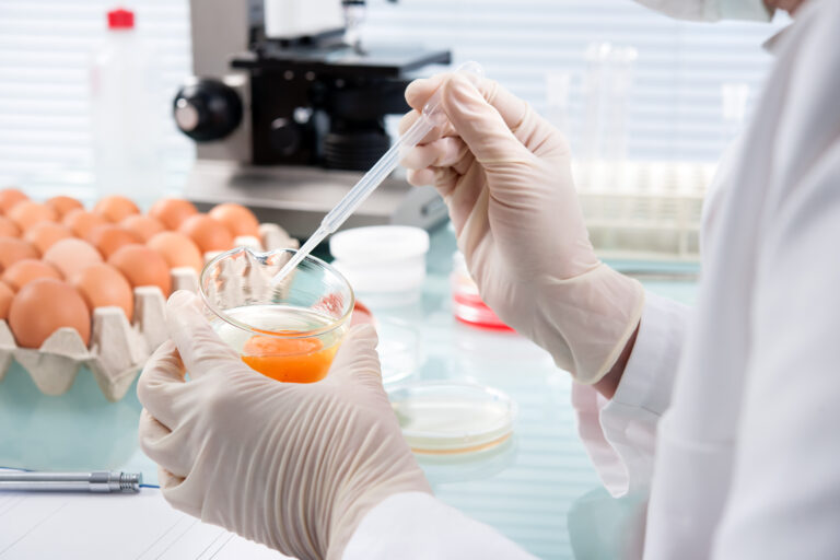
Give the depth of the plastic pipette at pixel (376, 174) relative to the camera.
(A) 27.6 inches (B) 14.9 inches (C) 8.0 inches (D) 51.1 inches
A
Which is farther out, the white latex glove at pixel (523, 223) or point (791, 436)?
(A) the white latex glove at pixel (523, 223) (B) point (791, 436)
A
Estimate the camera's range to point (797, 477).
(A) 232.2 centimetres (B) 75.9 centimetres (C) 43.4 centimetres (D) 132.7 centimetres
C
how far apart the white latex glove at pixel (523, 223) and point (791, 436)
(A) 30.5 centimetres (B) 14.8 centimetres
A
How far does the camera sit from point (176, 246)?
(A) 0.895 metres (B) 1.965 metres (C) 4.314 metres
A
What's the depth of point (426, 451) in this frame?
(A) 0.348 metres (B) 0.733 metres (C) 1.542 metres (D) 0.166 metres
B
